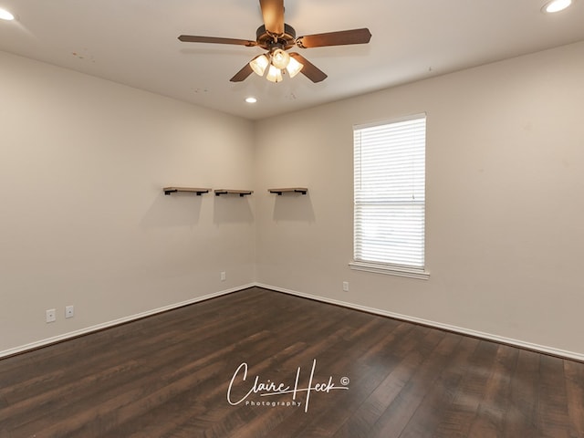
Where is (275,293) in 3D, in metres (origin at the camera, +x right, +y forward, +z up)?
(-0.26, 4.95, -1.16)

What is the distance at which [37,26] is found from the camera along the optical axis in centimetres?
247

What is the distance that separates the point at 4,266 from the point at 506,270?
474cm

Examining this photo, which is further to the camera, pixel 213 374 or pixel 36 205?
pixel 36 205

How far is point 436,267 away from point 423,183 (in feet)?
3.12

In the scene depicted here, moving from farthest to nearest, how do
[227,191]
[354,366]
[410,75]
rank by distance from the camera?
[227,191], [410,75], [354,366]

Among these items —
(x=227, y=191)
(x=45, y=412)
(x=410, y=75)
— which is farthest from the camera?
(x=227, y=191)

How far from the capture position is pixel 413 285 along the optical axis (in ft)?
12.1

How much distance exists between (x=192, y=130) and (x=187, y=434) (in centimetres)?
364

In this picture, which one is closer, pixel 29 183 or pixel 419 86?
pixel 29 183

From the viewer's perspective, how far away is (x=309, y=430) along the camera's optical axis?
1929mm

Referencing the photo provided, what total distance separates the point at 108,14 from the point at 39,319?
2842 mm

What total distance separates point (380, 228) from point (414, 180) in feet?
2.33

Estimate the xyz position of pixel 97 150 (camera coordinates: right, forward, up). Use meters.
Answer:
(-2.14, 3.48, 0.76)

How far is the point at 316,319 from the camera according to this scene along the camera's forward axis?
377 cm

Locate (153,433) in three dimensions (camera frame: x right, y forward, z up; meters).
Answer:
(-0.83, 1.90, -1.29)

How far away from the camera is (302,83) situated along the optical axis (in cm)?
364

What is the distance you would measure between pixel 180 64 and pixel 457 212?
322 centimetres

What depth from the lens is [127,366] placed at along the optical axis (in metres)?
2.71

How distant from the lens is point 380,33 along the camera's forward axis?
8.48ft

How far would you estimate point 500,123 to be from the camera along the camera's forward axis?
10.1 feet

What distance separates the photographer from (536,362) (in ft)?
8.95

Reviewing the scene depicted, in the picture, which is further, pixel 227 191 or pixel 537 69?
pixel 227 191
